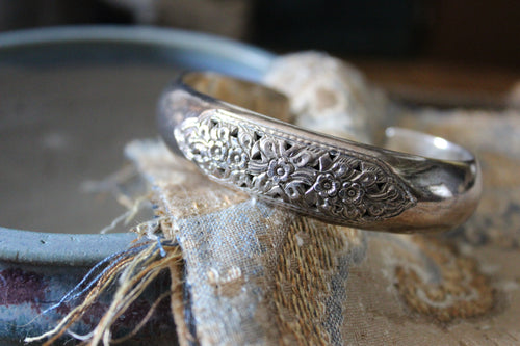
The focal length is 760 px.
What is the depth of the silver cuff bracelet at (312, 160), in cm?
12.5
